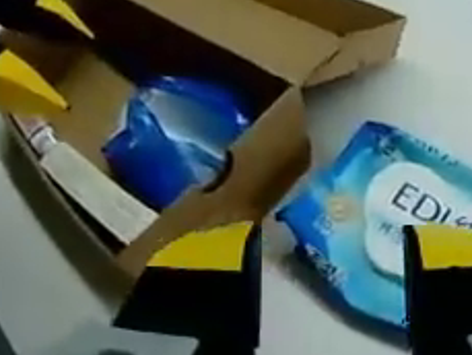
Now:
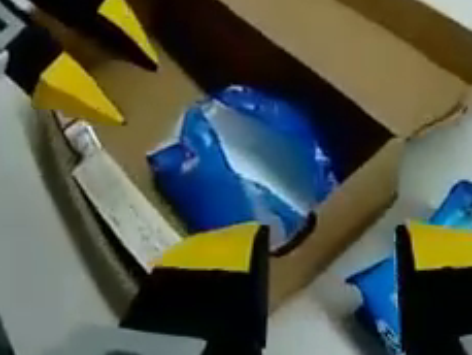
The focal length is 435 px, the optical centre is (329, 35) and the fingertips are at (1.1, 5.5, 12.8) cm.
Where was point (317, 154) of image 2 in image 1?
[238, 118]
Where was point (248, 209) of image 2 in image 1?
[185, 165]
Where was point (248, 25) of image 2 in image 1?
[173, 25]
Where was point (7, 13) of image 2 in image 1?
out of view
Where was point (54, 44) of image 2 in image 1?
out of view
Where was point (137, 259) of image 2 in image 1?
[100, 221]
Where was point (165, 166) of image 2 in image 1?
[116, 148]
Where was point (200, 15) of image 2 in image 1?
[132, 26]
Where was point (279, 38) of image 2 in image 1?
[200, 31]
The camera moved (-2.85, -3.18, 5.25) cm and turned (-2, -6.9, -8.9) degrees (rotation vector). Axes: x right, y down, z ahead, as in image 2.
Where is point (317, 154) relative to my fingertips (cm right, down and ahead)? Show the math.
In image 1: (238, 118)
Lens distortion: small
Without the rotation = (238, 118) rotated by (2, 6.9, 8.9) degrees = (282, 90)
Parallax in y = 90 - 154 = -64 px
Pixels from centre = 90 - 35 = 55 px
Depth = (focal length · move down - pixels from centre · move ahead) / parallax = (435 · (-3.18) - 55 · 5.25) / (-64) = (-1383.3 - 288.75) / (-64) = -1672.05 / (-64) = 26.1 cm
Right of the camera ≈ -0.8 cm
Down from the camera ≈ 7.3 cm
From the fingertips = (right, down, depth) - fingertips = (-0.8, 7.3, 26.1) - (1.1, 5.5, 12.8) = (-1.9, 1.8, 13.3) cm
Would the fingertips close on that exact spot? no
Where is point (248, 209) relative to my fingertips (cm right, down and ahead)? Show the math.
In image 1: (185, 165)
Lens distortion: large, but it mostly cancels out here
Without the rotation = (185, 165) rotated by (2, 6.9, 8.9) degrees = (226, 126)
Parallax in y = 126 - 209 = -83 px
Pixels from centre = 126 - 35 = 91 px
Depth = (focal length · move down - pixels from centre · move ahead) / parallax = (435 · (-3.18) - 91 · 5.25) / (-83) = (-1383.3 - 477.75) / (-83) = -1861.05 / (-83) = 22.4 cm
Right of the camera ≈ -4.5 cm
Down from the camera ≈ 9.6 cm
From the fingertips = (right, down, depth) - fingertips = (-4.5, 9.6, 22.4) - (1.1, 5.5, 12.8) = (-5.6, 4.1, 9.6) cm
Would the fingertips close on that exact spot? no
